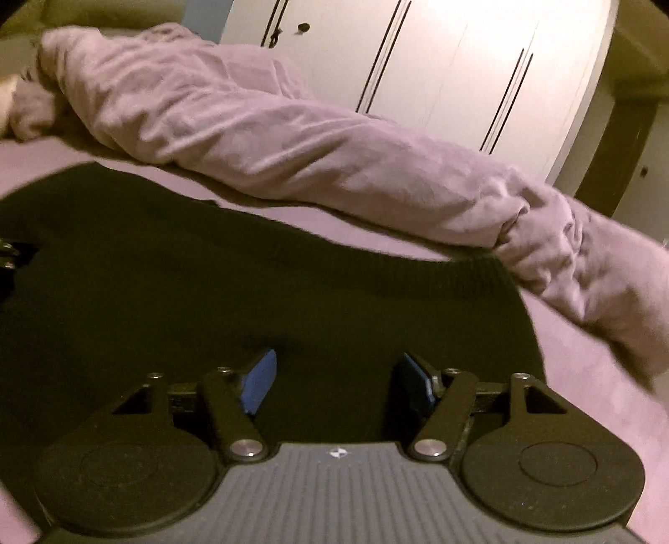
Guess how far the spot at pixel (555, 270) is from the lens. I'd say 0.384 metres.
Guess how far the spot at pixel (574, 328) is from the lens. I'd say 0.358 metres.
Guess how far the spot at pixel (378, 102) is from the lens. I'd say 1.728 metres.
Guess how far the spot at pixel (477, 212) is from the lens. I'd say 0.379 metres.
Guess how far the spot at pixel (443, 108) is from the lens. I'd say 1.630 metres.
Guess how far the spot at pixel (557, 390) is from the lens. I'd say 0.240 metres.
